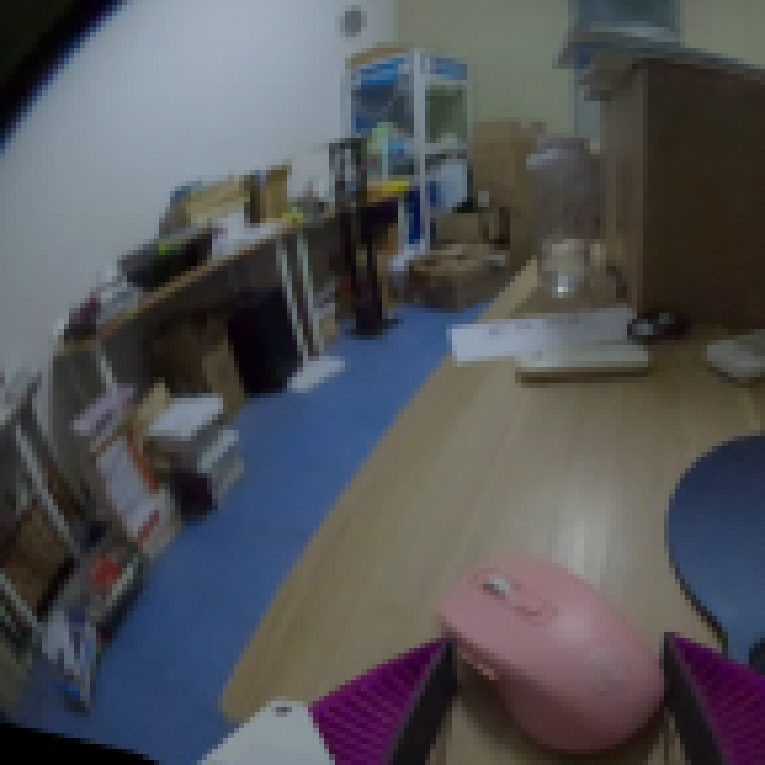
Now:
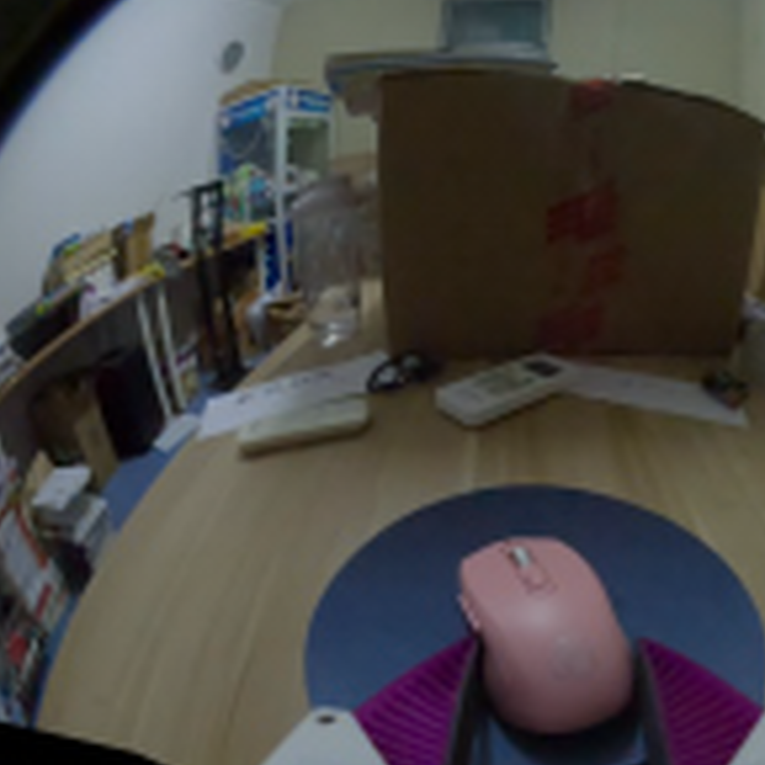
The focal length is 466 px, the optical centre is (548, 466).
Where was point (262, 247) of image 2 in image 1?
[404, 204]
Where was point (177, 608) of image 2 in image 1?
[502, 512]
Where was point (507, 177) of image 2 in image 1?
[756, 172]
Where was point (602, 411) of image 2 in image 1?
out of view
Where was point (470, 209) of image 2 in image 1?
[725, 194]
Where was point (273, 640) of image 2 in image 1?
[631, 539]
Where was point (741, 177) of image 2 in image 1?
out of view
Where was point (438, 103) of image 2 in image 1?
[698, 95]
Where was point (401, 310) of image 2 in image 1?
[655, 272]
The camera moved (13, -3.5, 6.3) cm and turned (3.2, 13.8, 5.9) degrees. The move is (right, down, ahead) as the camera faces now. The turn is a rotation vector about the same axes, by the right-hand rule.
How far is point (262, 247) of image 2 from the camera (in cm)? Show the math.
Match in image 1: (404, 204)
Lens distortion: too large to triangulate
Estimated depth ≈ 246.0 cm
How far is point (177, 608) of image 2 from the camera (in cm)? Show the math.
Match in image 1: (502, 512)
Lens distortion: too large to triangulate
Estimated depth ≈ 19.6 cm
